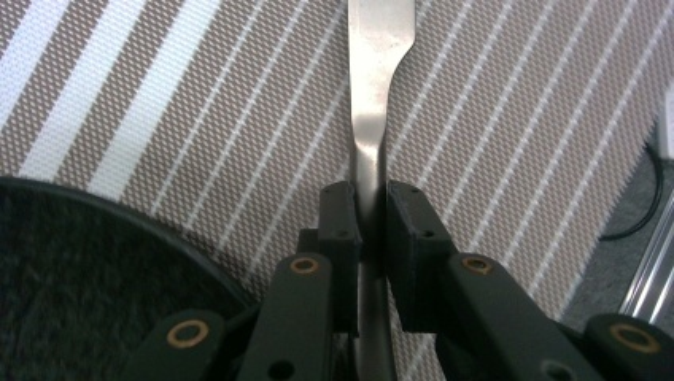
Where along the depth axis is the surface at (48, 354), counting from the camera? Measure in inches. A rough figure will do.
4 inches
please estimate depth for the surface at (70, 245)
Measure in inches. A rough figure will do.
4 inches
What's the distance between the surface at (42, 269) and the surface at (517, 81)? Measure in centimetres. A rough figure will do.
16 centimetres
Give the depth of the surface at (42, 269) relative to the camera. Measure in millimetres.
99 millimetres
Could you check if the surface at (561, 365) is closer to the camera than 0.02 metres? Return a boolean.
false
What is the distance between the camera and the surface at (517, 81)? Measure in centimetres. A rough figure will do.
12 centimetres
